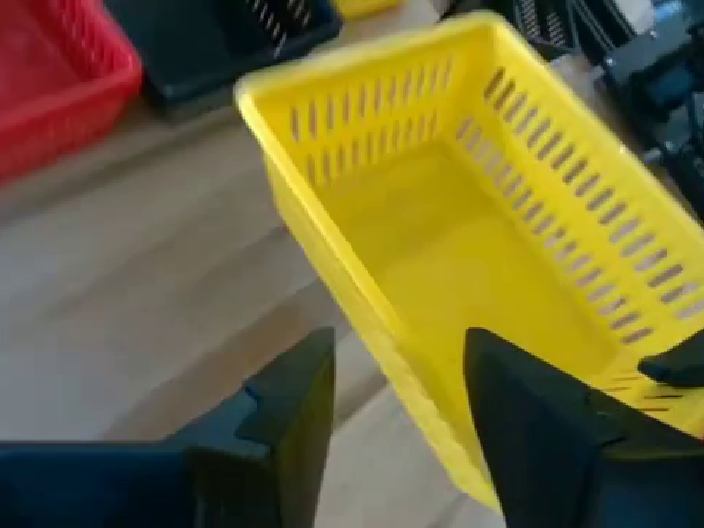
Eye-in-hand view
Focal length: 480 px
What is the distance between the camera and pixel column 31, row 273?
About 27.0 cm.
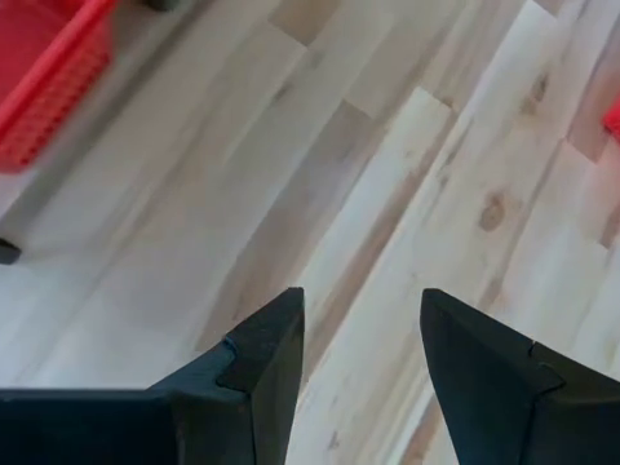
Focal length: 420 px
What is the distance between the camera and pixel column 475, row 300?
About 32.6 cm.
